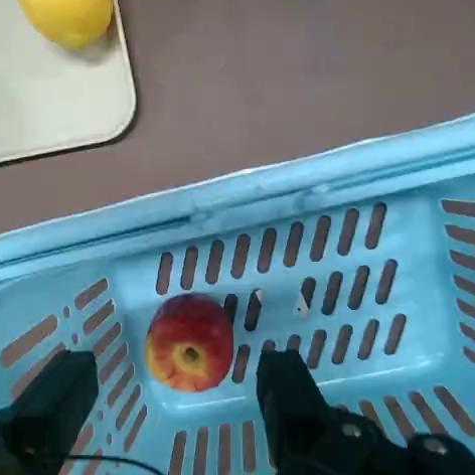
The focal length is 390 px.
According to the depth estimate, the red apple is 272mm from the camera.
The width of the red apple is 62mm.
